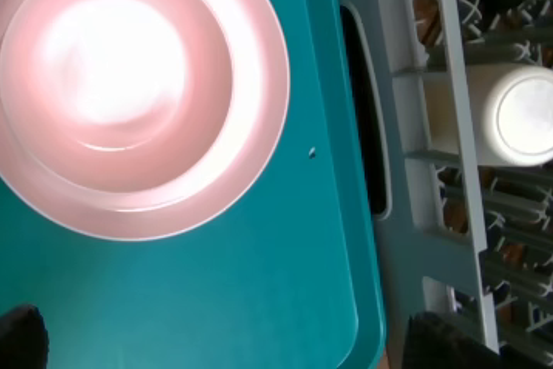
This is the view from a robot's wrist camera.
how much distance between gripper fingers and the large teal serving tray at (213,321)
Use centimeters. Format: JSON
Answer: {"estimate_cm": 26.8}
